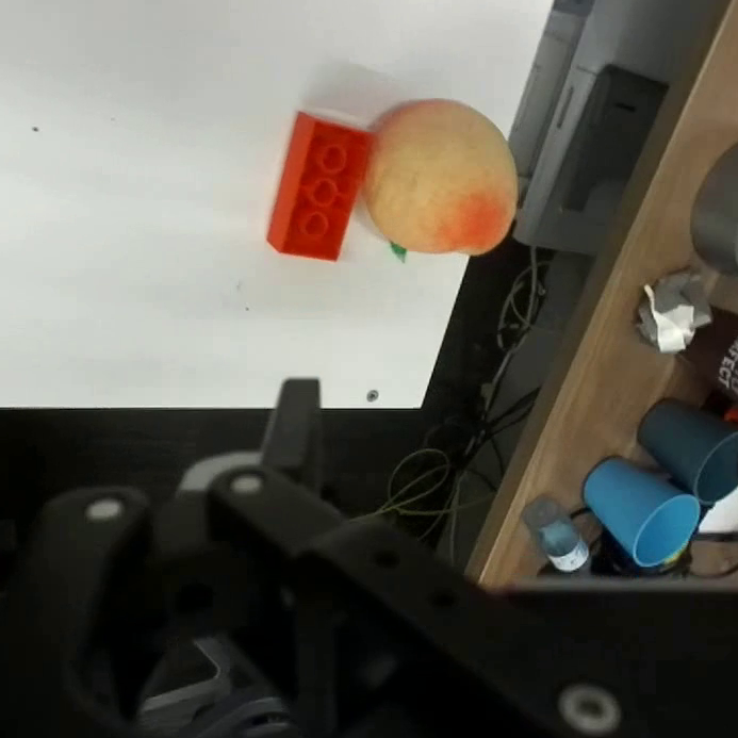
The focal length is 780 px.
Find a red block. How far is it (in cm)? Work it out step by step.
Position in the image: (328, 147)
Opposite edges: (302, 256), (336, 124)
Size in the image = sqrt((336 - 302)**2 + (256 - 124)**2) = 136 px
Real size ~ 6.4 cm
Distance from the camera = focal length * real size / size in the image = 780 * 6.4 / 136 = 36.7 cm
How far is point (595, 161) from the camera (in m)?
1.16
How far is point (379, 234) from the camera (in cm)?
41.8
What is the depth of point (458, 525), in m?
1.78
